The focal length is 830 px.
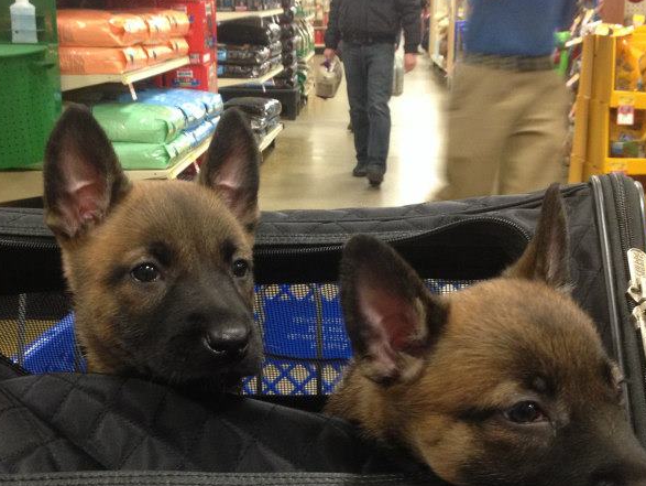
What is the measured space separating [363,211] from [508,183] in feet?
4.04

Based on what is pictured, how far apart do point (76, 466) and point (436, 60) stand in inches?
730

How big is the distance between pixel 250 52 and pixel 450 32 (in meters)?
7.67

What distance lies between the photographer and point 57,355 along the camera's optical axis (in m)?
1.95

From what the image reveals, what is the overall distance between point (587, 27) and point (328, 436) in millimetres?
4072

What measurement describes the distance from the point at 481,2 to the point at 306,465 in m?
1.91

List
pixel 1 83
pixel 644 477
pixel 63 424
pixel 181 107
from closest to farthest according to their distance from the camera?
pixel 644 477
pixel 63 424
pixel 1 83
pixel 181 107

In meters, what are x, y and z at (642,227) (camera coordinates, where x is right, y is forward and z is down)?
(0.52, 1.35, -0.02)

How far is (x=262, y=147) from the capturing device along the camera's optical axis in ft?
24.8

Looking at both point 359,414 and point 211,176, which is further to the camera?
point 211,176

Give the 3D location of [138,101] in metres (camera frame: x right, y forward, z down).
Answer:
(-0.88, 4.00, -0.67)

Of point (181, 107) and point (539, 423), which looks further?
point (181, 107)

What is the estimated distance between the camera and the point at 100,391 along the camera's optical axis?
1.21 metres

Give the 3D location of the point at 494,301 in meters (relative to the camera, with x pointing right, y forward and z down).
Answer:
(0.24, 1.18, 0.08)

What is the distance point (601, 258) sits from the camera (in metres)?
1.35

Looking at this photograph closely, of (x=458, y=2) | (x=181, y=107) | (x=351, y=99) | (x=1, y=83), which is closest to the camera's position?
(x=1, y=83)

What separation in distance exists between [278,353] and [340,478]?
96cm

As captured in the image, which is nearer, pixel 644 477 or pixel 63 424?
pixel 644 477

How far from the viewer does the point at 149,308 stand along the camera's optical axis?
146cm

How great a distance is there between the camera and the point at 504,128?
8.99 feet

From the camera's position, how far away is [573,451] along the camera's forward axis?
1.01 meters

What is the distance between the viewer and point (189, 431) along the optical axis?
1187 mm

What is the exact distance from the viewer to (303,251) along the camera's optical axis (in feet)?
5.50
